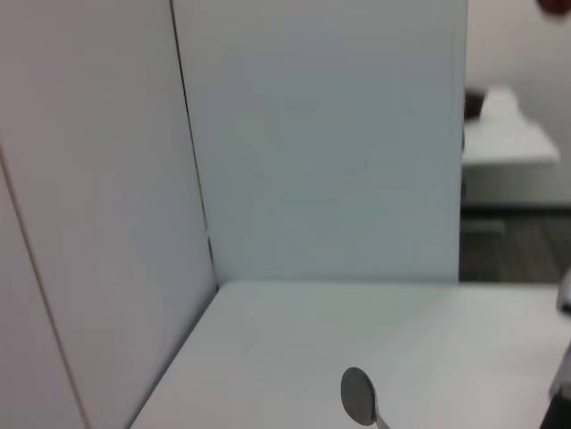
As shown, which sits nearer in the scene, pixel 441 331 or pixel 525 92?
pixel 441 331

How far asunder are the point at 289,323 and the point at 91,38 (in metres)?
0.455

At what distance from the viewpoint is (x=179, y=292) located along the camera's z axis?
0.789 metres

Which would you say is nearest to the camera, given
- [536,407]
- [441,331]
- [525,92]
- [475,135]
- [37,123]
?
[37,123]

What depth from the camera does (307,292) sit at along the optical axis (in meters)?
0.864

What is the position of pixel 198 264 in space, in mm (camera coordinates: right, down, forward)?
(-128, 76, 858)

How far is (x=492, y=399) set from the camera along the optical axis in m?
0.607

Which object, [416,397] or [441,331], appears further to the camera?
[441,331]

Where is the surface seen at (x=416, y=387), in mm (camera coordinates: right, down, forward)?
(159, 199, 637)

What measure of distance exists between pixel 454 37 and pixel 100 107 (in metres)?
0.449

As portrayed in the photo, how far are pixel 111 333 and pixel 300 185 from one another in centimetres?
36.0

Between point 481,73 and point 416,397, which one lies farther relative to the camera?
point 481,73

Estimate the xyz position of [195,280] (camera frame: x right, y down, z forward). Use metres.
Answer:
(-0.130, 0.099, 0.846)

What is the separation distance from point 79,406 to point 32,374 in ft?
0.291

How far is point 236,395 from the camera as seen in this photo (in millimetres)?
658

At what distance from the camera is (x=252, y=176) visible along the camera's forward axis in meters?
0.839

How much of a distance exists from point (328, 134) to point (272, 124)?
0.084 metres

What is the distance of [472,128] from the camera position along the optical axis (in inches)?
73.38

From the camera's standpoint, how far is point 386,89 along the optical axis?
0.750 meters

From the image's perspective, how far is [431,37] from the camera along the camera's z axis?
0.713 m

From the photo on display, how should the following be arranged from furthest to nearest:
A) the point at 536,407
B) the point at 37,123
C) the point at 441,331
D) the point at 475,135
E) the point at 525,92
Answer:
the point at 525,92
the point at 475,135
the point at 441,331
the point at 536,407
the point at 37,123

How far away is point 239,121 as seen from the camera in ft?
2.644

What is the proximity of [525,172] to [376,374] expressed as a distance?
1.983 m
